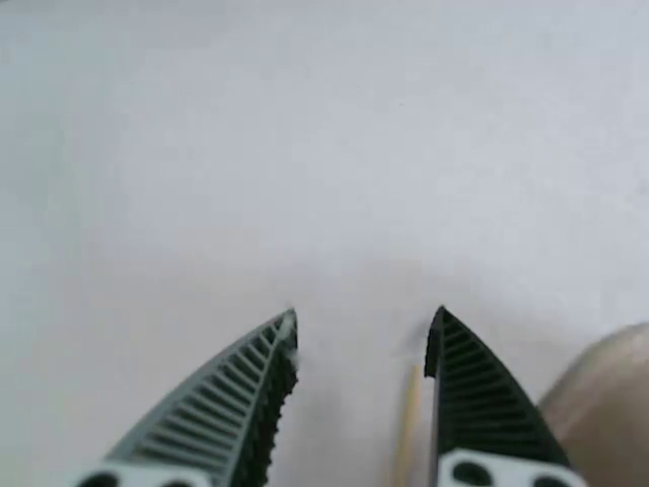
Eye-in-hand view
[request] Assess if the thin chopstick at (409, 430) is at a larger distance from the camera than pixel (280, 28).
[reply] No
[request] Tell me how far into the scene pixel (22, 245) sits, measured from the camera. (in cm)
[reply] 20.7 cm
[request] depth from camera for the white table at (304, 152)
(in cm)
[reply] 20.0 cm
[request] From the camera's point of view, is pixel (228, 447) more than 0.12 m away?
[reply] No
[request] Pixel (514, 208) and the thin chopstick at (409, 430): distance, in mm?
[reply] 96 mm
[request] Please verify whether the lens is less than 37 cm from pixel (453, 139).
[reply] Yes
